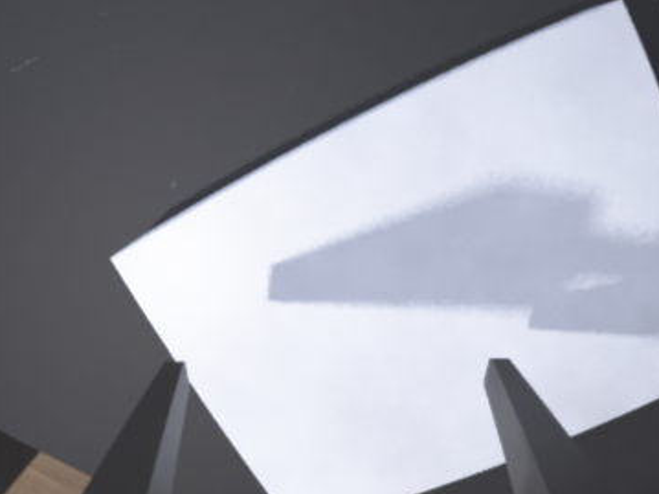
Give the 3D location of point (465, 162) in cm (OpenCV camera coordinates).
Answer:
(4.4, -2.8, 18.2)

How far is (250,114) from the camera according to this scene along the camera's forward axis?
21.9cm

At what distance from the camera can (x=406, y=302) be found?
19.8 cm

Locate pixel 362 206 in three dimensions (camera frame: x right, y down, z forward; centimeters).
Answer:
(1.1, -1.3, 19.0)

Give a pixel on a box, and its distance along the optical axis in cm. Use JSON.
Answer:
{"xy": [443, 272], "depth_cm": 19.3}

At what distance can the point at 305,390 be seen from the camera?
21.3cm

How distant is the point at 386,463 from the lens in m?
0.220

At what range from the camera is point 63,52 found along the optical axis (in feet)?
0.717

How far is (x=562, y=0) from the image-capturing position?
192 millimetres

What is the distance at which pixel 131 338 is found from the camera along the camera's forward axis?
25.6 cm

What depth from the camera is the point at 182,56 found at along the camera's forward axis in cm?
21.5
